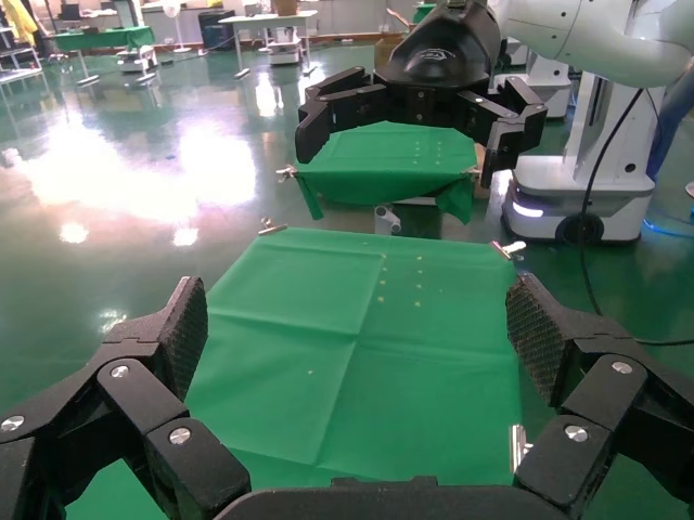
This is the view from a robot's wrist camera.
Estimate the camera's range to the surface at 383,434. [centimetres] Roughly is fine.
69 centimetres
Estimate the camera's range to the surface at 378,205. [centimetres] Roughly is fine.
187 centimetres
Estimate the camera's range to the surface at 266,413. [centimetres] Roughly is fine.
72 centimetres
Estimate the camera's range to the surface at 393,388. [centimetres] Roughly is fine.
77 centimetres
